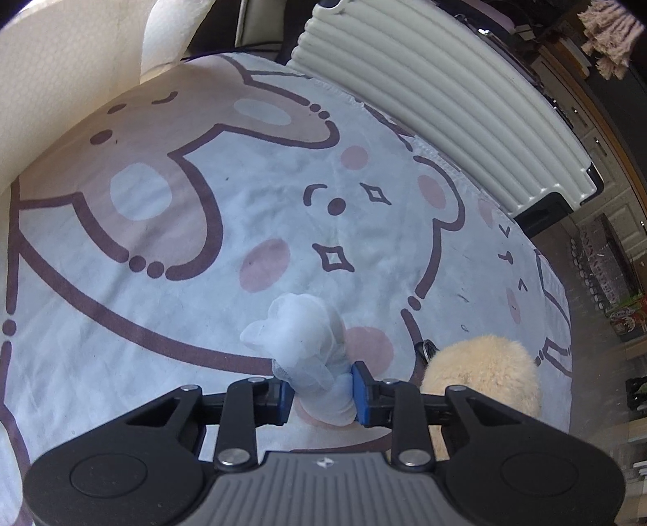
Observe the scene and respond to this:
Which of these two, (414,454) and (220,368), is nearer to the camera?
(414,454)

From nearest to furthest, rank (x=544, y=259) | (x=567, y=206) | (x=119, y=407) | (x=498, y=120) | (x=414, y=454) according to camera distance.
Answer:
(x=414, y=454) < (x=119, y=407) < (x=498, y=120) < (x=567, y=206) < (x=544, y=259)

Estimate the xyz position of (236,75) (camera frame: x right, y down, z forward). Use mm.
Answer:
(-107, -239, 323)

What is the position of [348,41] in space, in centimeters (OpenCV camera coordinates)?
(3.1, -29.1, 32.2)

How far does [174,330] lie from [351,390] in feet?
0.37

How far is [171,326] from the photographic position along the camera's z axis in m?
0.17

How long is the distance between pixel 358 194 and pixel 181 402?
252 mm

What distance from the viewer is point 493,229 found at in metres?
0.38

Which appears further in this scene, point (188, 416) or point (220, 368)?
point (220, 368)

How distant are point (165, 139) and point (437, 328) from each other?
301mm

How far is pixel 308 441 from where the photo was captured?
168 millimetres

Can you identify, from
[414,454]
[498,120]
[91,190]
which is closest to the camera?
[414,454]

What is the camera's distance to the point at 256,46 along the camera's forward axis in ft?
1.24

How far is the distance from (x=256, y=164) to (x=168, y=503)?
0.26 m

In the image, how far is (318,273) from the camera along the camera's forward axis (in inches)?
9.10

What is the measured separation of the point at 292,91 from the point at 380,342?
1.015 feet

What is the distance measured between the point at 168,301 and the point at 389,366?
0.536 ft

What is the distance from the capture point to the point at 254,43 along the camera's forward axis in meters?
0.37

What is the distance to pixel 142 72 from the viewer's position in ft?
0.93

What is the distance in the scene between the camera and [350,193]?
29.0cm

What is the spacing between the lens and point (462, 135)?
368 mm

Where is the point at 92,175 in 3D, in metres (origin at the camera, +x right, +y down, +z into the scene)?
(-0.192, -0.080, 0.196)

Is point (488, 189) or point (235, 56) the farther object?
point (488, 189)
